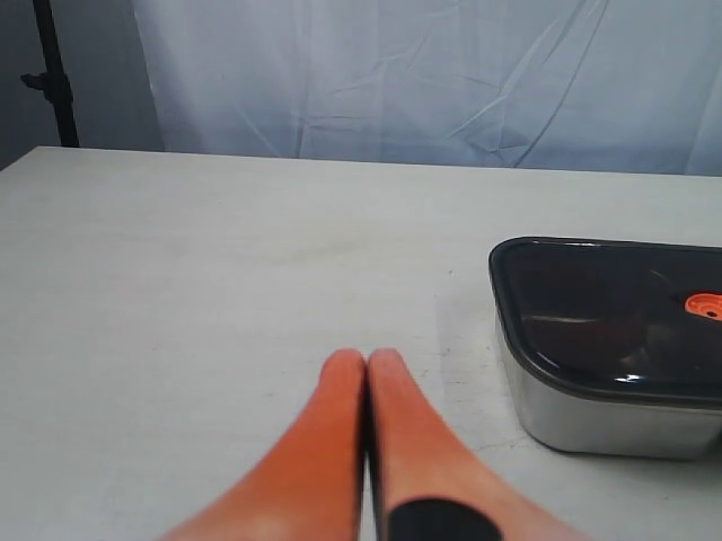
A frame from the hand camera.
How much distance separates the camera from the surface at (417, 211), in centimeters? 57.5 cm
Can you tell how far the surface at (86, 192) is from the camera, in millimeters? 598 mm
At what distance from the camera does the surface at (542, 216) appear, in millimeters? 571 mm
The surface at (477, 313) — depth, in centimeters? 43.2 cm
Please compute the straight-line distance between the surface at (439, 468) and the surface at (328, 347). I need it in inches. 12.8 in
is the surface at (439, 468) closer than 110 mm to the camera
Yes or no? yes
